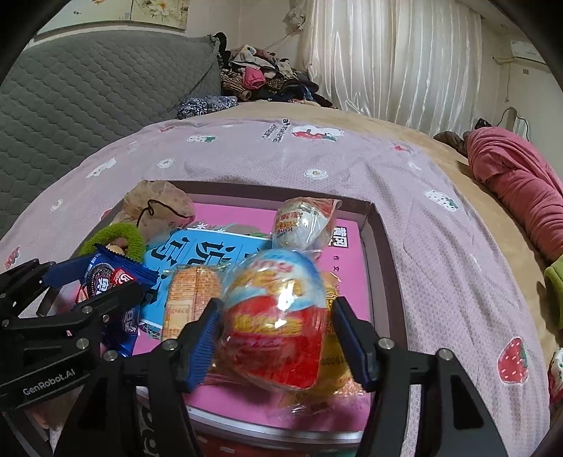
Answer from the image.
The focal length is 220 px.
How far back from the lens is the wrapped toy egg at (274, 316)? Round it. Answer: It's about 0.08 m away.
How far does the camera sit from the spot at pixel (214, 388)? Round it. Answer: About 0.11 m from the camera.
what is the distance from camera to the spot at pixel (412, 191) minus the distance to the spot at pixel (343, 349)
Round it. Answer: 0.22 m farther.
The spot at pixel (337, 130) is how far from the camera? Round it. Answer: Depth: 0.57 m.
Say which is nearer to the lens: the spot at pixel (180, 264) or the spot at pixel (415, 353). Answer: The spot at pixel (415, 353), by the look of it.
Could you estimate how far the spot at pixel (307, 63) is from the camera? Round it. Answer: 1.63 m.
